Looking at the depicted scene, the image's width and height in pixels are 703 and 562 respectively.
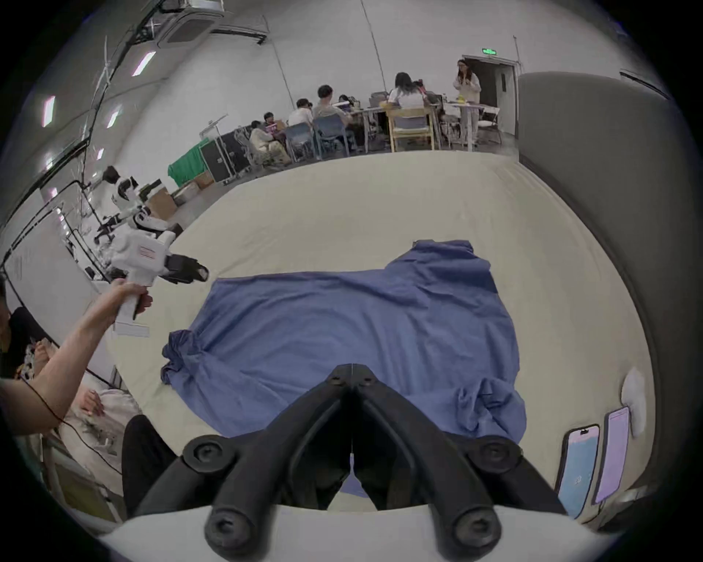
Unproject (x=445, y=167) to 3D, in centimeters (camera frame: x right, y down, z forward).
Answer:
(40.5, -49.1, 75.6)

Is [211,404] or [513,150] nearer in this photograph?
[211,404]

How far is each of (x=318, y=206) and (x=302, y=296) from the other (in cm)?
41.7

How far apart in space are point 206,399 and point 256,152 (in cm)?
399.6

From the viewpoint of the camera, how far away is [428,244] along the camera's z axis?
1.283 feet

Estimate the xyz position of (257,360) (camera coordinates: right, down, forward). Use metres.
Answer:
(-0.163, 0.139, 0.325)

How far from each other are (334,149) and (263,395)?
3.753m

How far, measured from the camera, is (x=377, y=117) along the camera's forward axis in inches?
127.84

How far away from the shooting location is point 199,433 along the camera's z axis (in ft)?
0.801

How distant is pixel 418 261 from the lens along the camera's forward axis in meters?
0.389

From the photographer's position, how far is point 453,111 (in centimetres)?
231.7

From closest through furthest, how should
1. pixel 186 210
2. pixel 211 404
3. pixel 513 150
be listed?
pixel 211 404 < pixel 513 150 < pixel 186 210

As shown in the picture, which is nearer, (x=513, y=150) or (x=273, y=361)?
(x=273, y=361)

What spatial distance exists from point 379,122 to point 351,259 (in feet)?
13.967

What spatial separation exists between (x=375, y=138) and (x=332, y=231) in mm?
4188

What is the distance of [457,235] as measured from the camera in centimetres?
43.9

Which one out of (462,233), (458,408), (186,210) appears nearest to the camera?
(458,408)

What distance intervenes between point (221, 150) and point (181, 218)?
1.962 m

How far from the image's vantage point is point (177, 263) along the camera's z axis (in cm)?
34.3

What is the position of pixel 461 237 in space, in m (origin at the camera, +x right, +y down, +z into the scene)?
(0.254, -0.102, 0.432)

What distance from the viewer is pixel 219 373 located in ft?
1.028

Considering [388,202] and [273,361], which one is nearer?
[273,361]

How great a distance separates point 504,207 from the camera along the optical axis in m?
0.481
